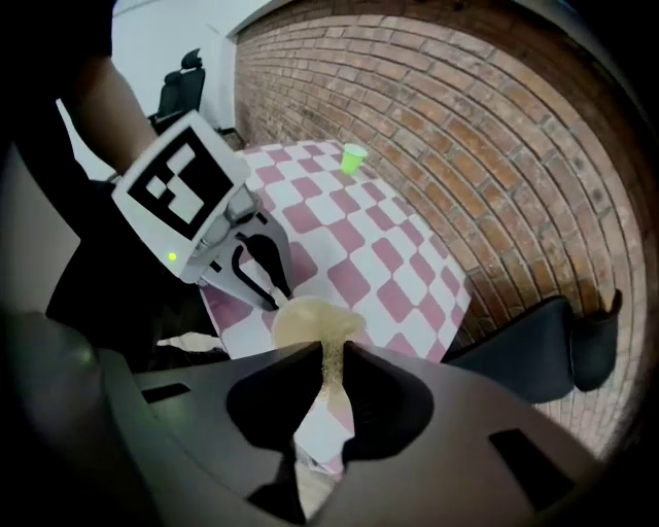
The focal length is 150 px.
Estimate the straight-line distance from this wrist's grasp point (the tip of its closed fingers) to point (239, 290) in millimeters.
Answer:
106

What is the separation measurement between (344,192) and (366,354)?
0.427 metres

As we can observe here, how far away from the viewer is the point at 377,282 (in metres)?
0.323

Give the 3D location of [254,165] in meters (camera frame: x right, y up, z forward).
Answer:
(-0.232, 0.298, 0.386)

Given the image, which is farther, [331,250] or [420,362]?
[331,250]

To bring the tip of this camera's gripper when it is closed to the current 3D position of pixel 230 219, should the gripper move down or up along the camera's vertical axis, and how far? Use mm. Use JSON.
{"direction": "up", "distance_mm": 90}

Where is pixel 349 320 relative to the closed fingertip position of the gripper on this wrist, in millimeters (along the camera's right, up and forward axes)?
(20, 9, 12)

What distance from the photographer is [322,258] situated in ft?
1.027

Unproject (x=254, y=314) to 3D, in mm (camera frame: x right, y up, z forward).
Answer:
(-129, -81, 235)

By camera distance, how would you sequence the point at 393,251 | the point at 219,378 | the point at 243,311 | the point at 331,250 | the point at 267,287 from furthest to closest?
the point at 393,251, the point at 331,250, the point at 267,287, the point at 243,311, the point at 219,378

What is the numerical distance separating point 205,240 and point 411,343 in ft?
1.210

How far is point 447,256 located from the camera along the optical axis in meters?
0.432

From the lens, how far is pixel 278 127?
82.9cm

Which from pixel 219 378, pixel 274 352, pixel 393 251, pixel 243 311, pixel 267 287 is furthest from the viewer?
pixel 393 251

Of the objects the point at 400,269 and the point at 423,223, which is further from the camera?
the point at 423,223

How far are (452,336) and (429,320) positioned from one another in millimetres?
92

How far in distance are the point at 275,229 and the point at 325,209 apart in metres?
0.231

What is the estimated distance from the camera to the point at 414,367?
0.200 ft

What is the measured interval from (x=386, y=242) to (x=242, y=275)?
33.2 centimetres

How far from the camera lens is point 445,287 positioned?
37.5 cm

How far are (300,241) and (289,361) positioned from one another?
26.8 centimetres

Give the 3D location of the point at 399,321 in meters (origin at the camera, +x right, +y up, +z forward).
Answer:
(0.137, -0.117, 0.298)

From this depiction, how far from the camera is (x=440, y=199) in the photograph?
15.61 inches

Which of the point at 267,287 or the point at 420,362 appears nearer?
the point at 420,362

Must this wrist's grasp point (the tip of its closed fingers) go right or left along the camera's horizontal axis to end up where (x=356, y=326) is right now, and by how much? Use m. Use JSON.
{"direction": "right", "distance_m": 0.025}

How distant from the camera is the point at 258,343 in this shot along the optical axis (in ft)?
0.719

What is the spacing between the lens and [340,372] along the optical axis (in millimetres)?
103
